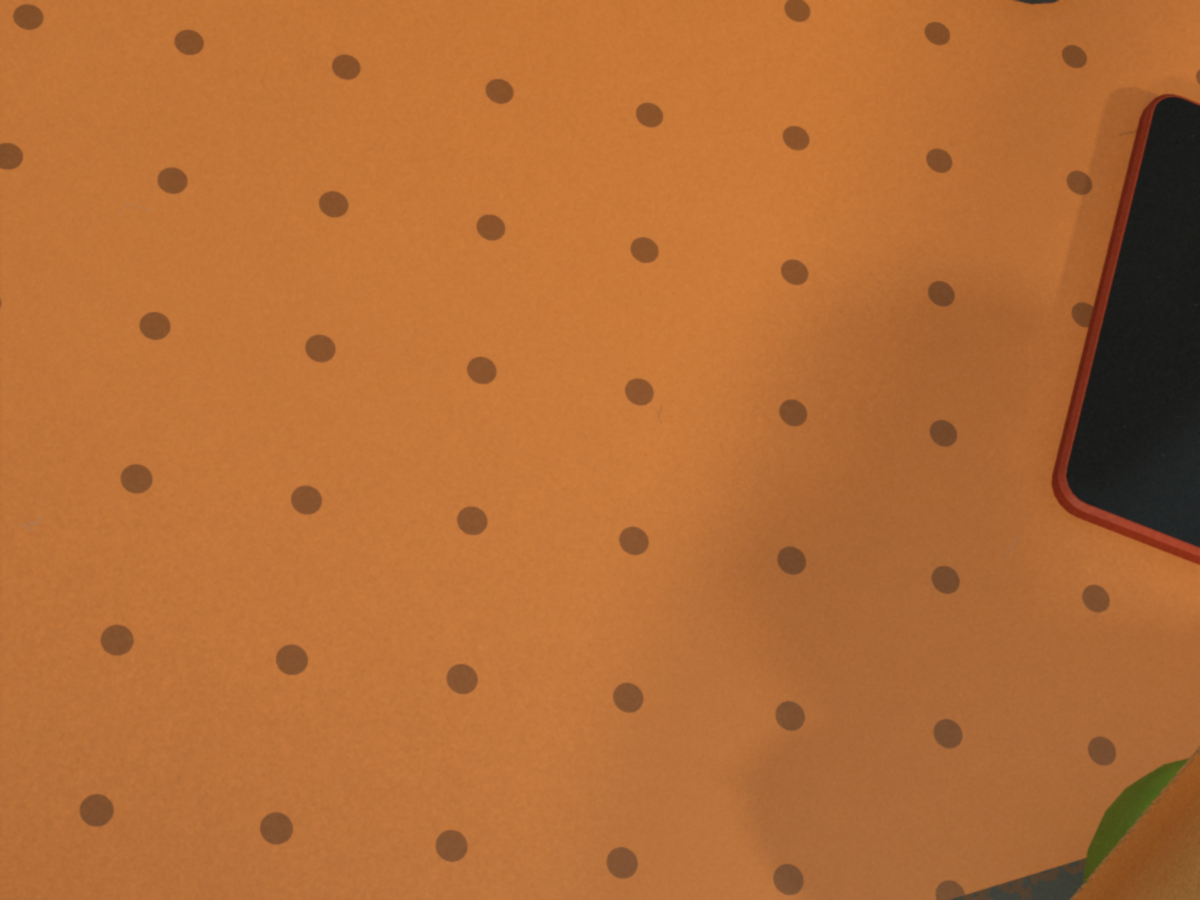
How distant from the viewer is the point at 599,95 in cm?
81.0

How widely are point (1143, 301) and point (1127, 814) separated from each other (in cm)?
18.4

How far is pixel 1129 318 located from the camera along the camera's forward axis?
2.669ft

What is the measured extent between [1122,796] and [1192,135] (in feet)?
0.79

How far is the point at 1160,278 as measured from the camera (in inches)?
32.37

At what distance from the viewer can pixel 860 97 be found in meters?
0.83

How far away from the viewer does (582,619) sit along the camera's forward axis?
74.1cm

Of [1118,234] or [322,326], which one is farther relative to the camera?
[1118,234]

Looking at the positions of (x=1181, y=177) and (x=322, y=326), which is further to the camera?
(x=1181, y=177)

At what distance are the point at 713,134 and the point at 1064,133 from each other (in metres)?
0.12

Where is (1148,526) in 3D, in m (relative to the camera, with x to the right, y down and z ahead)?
(0.165, 0.023, 0.786)

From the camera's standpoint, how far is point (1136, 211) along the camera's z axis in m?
0.83

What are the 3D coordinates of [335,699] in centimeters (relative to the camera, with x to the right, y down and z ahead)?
(-7.2, 6.8, 71.5)

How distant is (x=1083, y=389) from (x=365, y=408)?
0.22 meters

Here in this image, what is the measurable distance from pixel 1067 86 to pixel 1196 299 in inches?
3.35

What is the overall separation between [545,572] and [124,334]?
0.14m

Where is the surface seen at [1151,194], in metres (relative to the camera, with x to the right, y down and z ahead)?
(0.176, -0.081, 0.834)

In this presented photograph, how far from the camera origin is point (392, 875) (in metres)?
0.70

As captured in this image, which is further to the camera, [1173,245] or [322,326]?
[1173,245]

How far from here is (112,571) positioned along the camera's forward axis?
71.4 cm

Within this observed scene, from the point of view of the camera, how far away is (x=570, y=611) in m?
0.74
